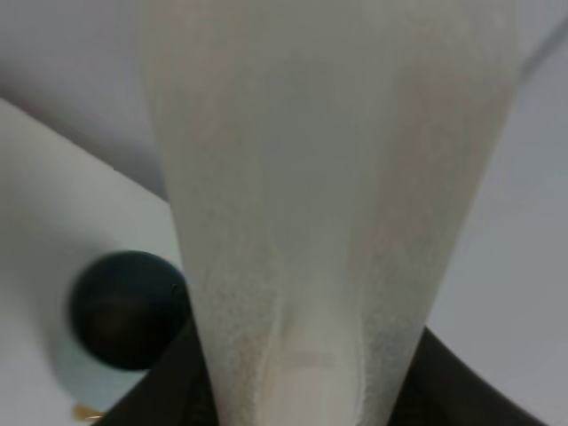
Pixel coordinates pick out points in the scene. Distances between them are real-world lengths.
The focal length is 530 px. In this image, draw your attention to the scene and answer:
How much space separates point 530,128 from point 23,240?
13.87 inches

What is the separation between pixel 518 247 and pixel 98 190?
32.4 cm

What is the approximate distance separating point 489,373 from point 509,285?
0.10 m

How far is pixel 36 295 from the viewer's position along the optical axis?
0.35 meters

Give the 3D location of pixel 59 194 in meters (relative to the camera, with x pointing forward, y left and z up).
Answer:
(0.401, 0.165, 0.016)

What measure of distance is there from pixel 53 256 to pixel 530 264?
13.81 inches

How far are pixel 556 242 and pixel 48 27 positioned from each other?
0.38m

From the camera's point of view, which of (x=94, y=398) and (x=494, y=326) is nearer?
(x=94, y=398)

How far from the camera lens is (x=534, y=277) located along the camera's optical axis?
418 millimetres

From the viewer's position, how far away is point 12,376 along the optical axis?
324 millimetres

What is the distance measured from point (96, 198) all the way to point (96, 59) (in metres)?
0.10

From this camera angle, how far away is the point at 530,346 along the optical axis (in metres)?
0.45

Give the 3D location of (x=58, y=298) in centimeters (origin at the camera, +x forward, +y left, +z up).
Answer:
(36.0, 14.9, -5.5)

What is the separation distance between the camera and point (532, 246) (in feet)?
1.33

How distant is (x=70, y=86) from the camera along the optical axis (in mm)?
382

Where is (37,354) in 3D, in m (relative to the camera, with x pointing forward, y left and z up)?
(0.336, 0.152, -0.086)

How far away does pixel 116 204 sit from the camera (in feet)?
1.36

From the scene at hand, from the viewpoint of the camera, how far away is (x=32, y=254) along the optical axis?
369 mm

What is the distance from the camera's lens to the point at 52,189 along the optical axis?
401 mm
